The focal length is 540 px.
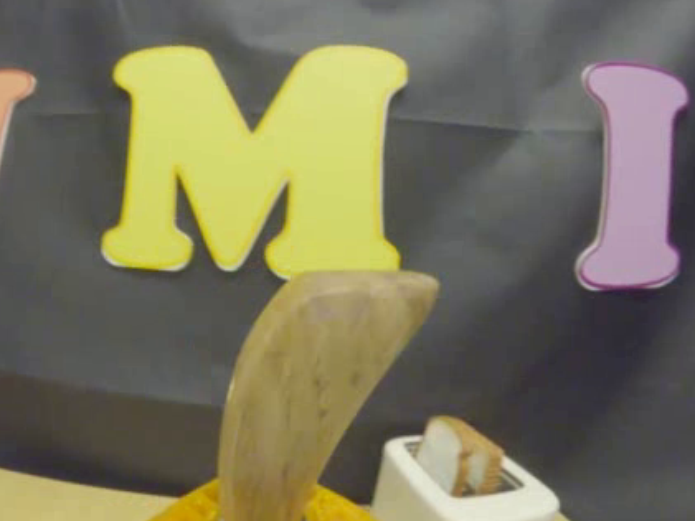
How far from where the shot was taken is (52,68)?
2.066ft

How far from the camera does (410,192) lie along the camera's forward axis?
59.7 cm

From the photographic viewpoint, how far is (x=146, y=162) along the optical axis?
2.010 feet

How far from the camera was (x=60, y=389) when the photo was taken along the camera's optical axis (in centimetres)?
60.7

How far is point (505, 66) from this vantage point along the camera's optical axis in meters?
0.598

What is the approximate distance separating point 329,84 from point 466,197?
8.31 inches

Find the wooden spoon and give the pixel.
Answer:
(306, 398)

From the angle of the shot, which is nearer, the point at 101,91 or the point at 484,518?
the point at 484,518

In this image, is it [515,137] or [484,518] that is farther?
[515,137]

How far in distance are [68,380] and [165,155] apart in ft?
1.126

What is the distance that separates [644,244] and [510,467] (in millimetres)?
323

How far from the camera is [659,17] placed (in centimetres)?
58.2

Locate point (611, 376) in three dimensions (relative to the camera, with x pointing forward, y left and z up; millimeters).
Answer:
(617, -340, -158)

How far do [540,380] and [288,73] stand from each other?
19.92 inches

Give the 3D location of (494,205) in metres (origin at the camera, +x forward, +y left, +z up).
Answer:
(0.589, -0.165, 0.070)

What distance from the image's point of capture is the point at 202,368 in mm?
607

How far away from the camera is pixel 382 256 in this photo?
59.7cm
